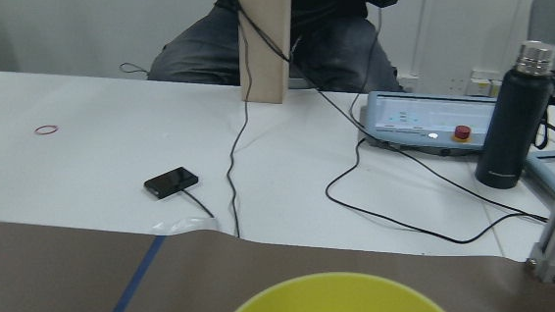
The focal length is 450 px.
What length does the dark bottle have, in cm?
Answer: 22.9
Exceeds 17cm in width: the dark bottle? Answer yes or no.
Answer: No.
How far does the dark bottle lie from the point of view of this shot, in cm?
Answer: 65.6
